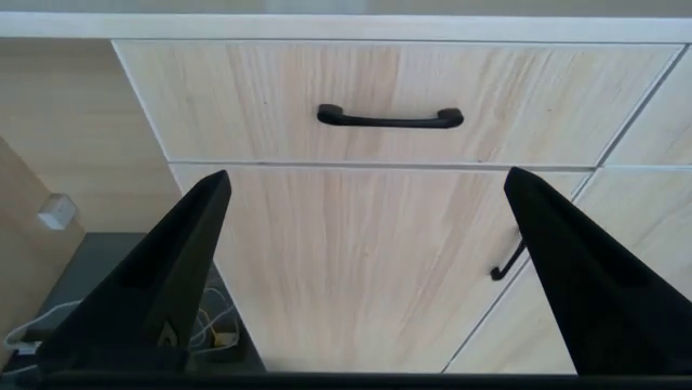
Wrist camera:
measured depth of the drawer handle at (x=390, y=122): 33.5 cm
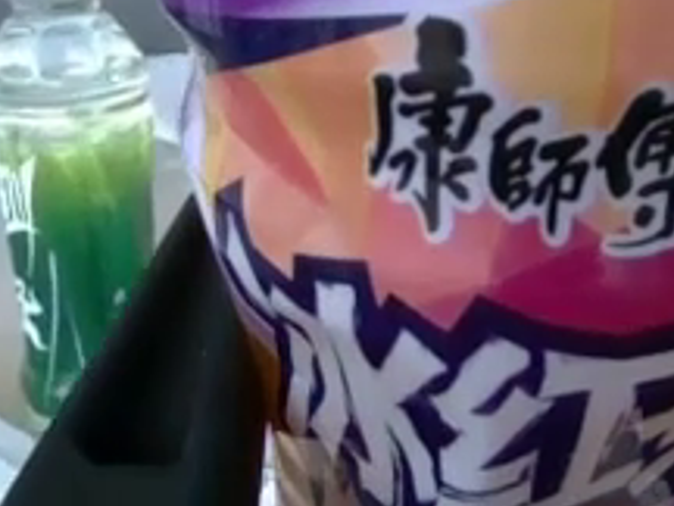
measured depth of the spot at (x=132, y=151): 40.8 cm
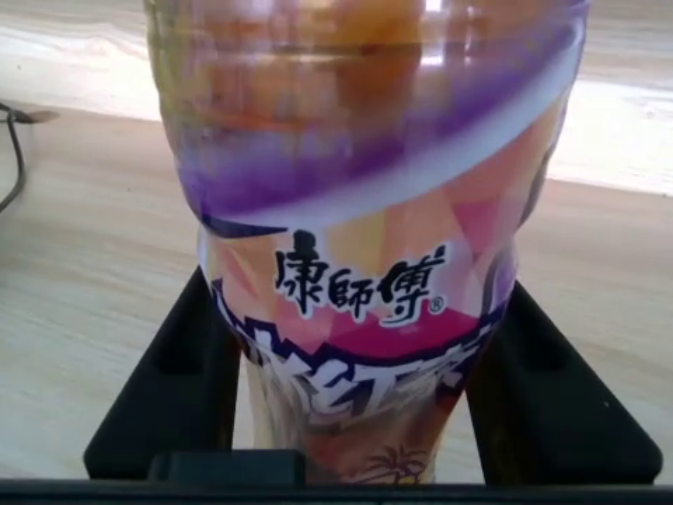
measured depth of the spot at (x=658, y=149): 39.1 cm
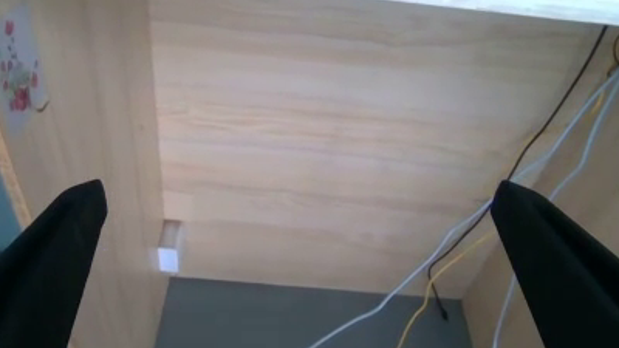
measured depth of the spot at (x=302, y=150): 103.5 cm
